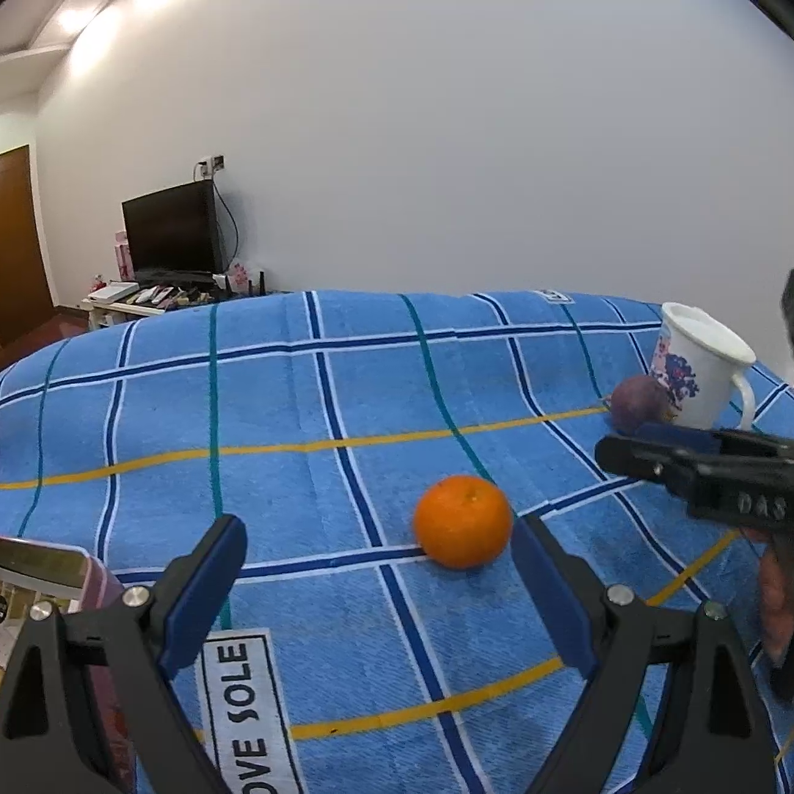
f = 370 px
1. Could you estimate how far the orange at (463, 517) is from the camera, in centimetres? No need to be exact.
16 centimetres
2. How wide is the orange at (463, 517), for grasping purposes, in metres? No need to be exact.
0.05 metres
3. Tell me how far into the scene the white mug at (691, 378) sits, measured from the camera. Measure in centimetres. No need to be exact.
21 centimetres
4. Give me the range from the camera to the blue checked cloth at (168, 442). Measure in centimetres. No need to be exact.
21 centimetres
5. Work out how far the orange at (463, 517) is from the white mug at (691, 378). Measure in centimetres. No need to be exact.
22 centimetres
